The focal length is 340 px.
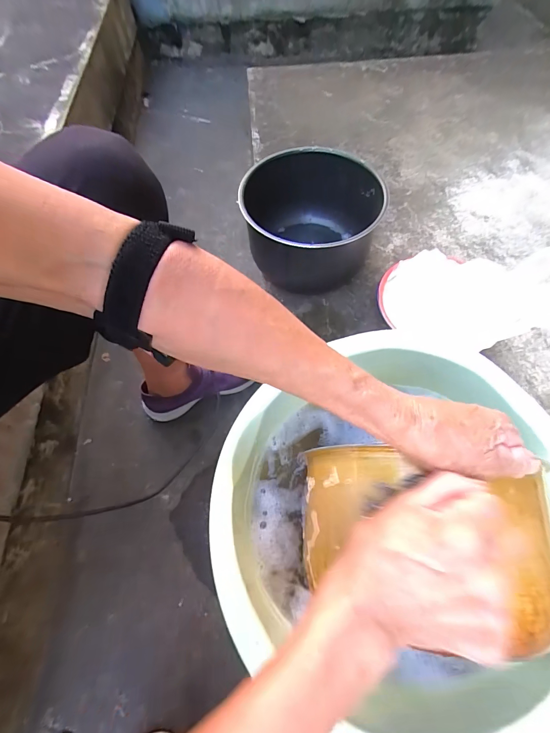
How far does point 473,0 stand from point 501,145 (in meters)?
1.033

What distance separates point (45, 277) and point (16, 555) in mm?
518

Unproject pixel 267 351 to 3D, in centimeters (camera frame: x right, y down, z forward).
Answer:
(-0.5, -1.0, 20.9)

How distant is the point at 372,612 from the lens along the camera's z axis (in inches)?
7.64

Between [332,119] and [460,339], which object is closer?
[460,339]

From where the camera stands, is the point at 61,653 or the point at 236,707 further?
the point at 61,653

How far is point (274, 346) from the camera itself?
210 mm

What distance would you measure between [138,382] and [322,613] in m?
0.618

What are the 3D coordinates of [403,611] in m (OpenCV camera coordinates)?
(0.073, 0.140, 0.192)

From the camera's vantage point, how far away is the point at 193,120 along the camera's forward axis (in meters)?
1.147

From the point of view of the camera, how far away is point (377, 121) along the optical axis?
0.879 m

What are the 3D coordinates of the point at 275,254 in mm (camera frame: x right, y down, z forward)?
(1, -191, 573)

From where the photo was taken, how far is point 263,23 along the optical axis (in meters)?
1.282

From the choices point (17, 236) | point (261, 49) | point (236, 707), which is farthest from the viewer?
point (261, 49)

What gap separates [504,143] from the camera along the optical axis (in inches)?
32.53

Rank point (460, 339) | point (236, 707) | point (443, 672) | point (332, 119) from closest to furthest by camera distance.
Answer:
point (236, 707)
point (443, 672)
point (460, 339)
point (332, 119)

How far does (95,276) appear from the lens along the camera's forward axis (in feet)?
0.582

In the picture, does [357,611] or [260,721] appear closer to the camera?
[260,721]

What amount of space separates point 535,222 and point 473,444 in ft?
2.363

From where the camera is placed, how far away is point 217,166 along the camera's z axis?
1.059 metres

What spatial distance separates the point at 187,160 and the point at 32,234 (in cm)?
104.9

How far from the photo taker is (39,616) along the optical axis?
522 mm

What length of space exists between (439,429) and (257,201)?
22.26 inches
